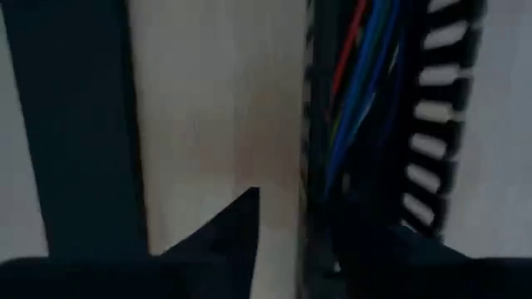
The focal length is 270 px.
> Is the thin straight black strip at column 67, row 33 leftward or rightward of the gripper?
left
> How much approach distance remains between the fingertips and the thin straight black strip at column 67, row 33 (centimetres)? Digits only.
4
> In the image, to point at the thin straight black strip at column 67, row 33, up or down for the end effector?
up
